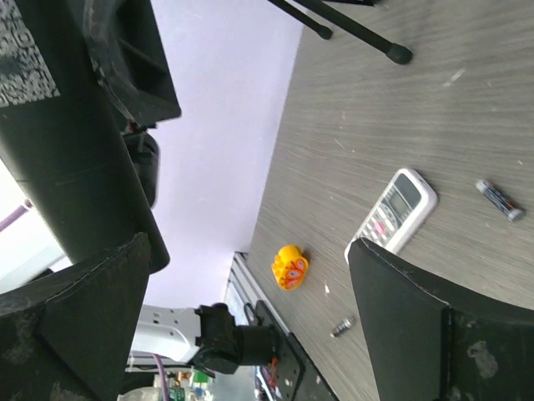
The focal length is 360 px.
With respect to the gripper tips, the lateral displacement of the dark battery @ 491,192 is 0.19 metres to the right.
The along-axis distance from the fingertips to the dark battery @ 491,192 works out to 0.10 metres.
